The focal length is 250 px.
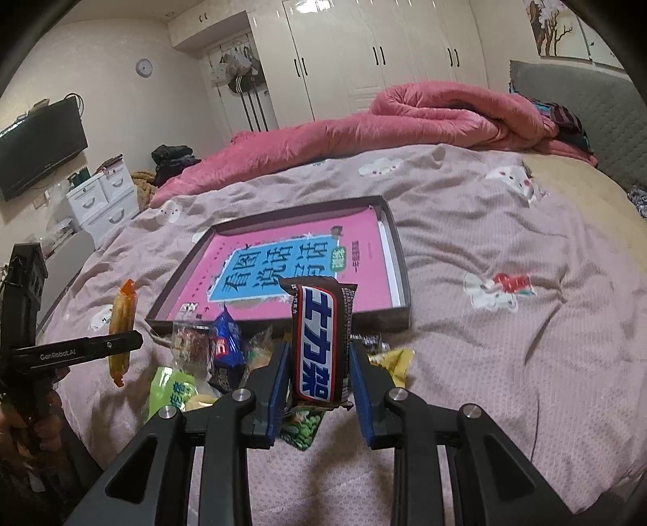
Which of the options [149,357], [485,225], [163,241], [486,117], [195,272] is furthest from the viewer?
[486,117]

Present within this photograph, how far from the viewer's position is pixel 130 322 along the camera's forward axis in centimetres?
18.6

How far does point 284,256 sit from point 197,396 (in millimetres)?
212

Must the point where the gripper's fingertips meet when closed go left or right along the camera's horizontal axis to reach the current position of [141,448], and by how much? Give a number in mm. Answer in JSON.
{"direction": "left", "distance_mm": 52}

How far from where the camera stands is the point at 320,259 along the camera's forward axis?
0.31 metres

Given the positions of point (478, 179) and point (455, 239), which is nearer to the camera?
point (455, 239)

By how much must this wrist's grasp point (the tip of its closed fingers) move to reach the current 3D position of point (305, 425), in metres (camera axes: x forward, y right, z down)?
(0.027, -0.012, 0.064)

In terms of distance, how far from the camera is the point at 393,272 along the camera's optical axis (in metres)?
0.26

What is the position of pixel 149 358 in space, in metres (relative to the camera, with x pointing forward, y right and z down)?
(0.237, -0.204, 0.091)

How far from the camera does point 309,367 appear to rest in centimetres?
10.7

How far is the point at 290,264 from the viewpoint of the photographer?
318mm

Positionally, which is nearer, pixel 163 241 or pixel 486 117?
pixel 163 241

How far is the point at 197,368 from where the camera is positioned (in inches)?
7.99

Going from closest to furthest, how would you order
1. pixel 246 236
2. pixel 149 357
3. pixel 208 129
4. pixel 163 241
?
pixel 149 357, pixel 246 236, pixel 163 241, pixel 208 129

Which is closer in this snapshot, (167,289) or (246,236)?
(167,289)

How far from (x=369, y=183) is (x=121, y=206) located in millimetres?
1629

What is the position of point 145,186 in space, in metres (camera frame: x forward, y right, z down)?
(1.368, -1.265, -0.695)

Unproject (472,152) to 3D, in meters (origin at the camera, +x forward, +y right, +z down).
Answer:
(0.478, 0.385, -0.329)

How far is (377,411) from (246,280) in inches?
10.71

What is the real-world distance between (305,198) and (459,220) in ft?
0.87

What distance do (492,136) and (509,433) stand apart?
3.086 ft

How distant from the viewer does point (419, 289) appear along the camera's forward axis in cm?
24.0

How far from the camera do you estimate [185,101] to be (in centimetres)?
200.9

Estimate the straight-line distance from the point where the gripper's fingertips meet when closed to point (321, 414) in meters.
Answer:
0.07

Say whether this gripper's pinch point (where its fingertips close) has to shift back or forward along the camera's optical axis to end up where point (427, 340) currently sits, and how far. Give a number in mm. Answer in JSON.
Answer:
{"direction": "forward", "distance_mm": 60}

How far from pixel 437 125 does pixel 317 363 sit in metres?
0.83

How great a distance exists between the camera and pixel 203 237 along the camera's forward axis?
0.39m
